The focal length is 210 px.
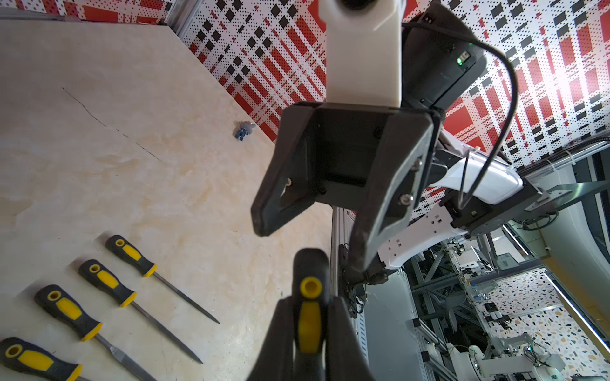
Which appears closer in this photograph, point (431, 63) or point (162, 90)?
point (431, 63)

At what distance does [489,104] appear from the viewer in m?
0.619

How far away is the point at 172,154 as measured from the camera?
0.386 m

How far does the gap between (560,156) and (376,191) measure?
3.136 feet

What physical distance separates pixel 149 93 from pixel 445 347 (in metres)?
1.367

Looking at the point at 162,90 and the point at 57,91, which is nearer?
the point at 57,91

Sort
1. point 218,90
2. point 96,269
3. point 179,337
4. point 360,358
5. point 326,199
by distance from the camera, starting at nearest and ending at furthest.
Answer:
1. point 360,358
2. point 326,199
3. point 96,269
4. point 179,337
5. point 218,90

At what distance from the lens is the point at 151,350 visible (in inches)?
9.55

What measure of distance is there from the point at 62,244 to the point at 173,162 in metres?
0.184

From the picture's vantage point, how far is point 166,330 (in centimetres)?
25.8

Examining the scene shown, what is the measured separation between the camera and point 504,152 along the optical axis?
2.262 ft

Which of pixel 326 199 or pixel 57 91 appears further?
pixel 57 91

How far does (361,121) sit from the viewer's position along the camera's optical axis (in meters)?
0.131

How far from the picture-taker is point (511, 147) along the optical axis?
26.74 inches

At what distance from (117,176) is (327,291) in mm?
354

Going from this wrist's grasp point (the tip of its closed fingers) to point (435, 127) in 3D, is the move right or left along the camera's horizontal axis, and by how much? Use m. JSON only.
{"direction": "right", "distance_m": 0.072}

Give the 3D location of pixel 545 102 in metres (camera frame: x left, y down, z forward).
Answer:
(-0.673, -0.228, 0.604)

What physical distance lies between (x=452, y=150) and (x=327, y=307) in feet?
0.869

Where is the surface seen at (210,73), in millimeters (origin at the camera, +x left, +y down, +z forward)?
(275, -304, 604)

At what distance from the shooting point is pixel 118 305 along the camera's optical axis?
0.239 m

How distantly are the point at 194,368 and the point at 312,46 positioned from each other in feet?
2.310

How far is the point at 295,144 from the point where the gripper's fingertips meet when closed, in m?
0.076

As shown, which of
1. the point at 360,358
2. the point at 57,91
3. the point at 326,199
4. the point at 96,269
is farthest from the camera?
the point at 57,91

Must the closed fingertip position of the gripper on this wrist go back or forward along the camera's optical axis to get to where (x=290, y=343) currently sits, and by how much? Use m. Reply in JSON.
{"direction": "back", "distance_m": 0.028}

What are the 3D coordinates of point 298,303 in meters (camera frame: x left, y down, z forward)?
(0.004, 0.040, 0.080)

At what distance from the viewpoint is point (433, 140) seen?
4.74 inches

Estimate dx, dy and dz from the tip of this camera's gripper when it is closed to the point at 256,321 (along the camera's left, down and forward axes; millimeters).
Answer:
(86, 159, 264)
